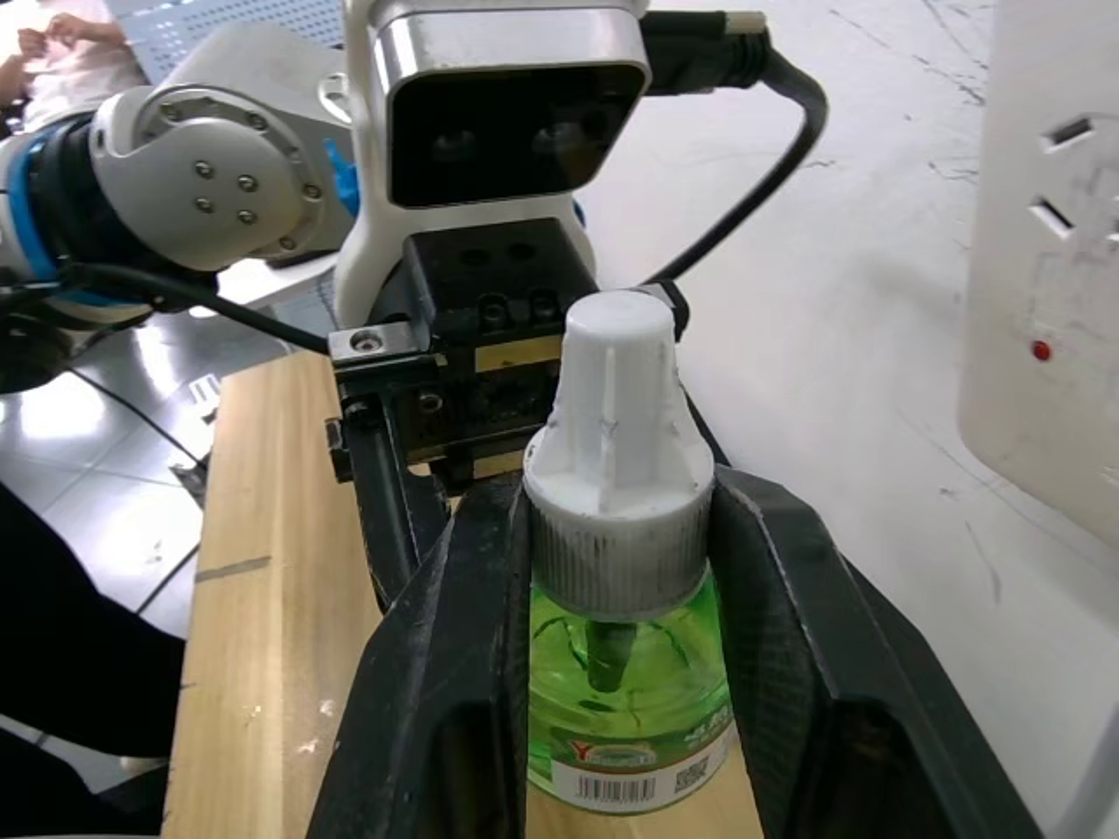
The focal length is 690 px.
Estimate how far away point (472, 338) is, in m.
0.13
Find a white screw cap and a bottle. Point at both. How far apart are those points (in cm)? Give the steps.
White screw cap: at (619, 464), depth: about 8.4 cm
Bottle: at (632, 733), depth: about 9.9 cm
Offset in the image plane: about 4.0 cm
Depth offset = 9.9 - 8.4 = 1.5 cm
Distance = sqrt(offset in the image plane^2 + depth offset^2) = sqrt(4.0^2 + 1.5^2) = 4.3 cm
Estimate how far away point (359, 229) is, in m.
0.15
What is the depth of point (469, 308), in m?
0.13
